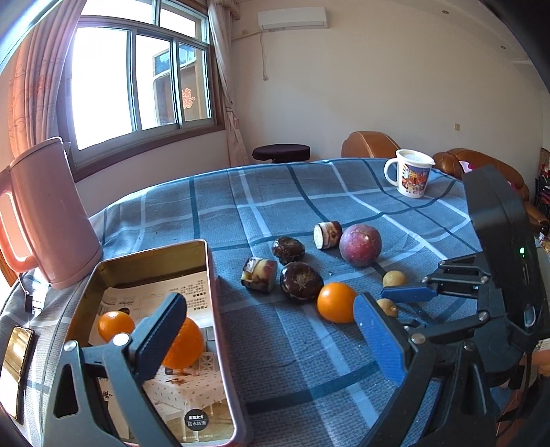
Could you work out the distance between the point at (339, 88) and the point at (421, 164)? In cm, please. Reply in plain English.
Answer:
That's roughly 218.0 cm.
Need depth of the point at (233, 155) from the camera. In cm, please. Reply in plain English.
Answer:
Estimated at 230.3 cm.
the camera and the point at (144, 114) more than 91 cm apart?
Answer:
Yes.
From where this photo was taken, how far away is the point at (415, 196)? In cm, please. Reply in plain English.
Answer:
It's about 40.3 cm away.
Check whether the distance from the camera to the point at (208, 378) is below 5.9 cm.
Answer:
No.
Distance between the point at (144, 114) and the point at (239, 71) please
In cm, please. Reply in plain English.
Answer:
approx 148.6 cm
